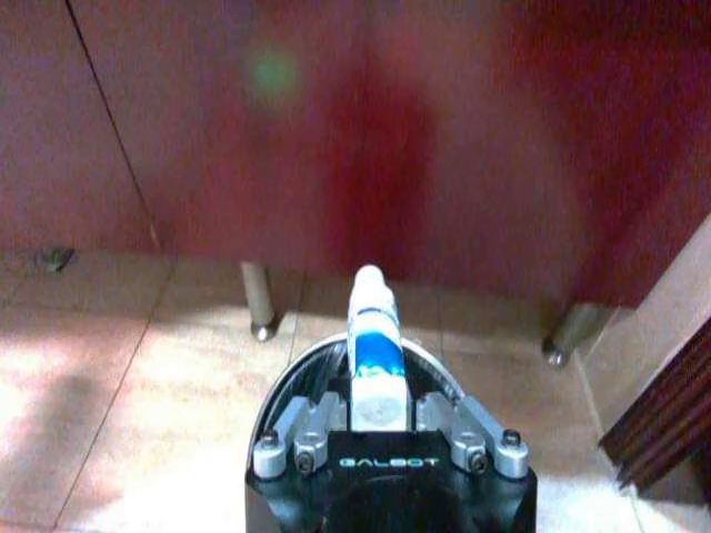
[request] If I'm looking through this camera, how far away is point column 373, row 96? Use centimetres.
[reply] 41.2 centimetres
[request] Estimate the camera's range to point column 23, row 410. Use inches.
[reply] 25.2 inches
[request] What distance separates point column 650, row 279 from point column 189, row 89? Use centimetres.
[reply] 67.1 centimetres
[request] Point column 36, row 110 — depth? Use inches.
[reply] 17.5 inches
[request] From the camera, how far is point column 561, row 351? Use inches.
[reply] 28.6 inches
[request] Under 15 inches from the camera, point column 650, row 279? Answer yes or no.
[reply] no
